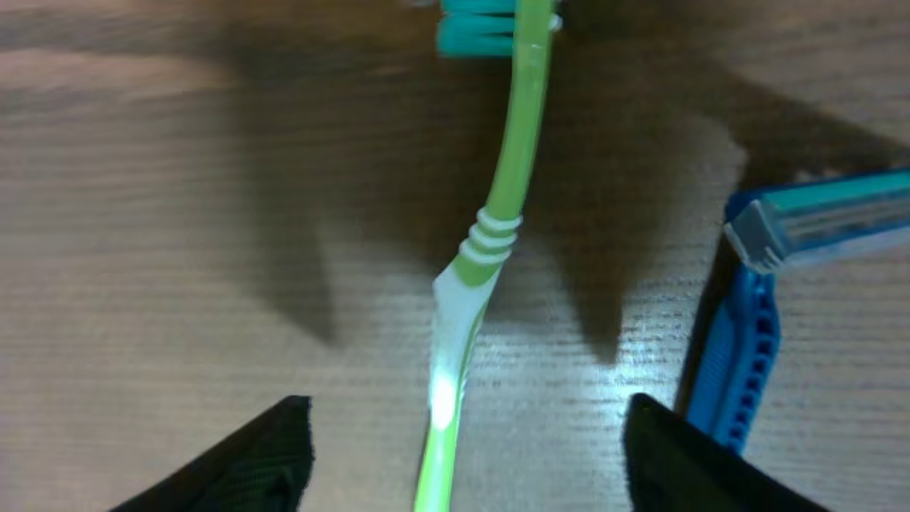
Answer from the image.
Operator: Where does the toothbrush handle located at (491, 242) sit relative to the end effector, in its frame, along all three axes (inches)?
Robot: right: 0.3 inches, up: 1.4 inches, forward: 0.3 inches
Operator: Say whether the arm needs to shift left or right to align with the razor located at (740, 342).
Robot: right
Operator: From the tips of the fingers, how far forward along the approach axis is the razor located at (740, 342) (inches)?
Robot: 0.2 inches
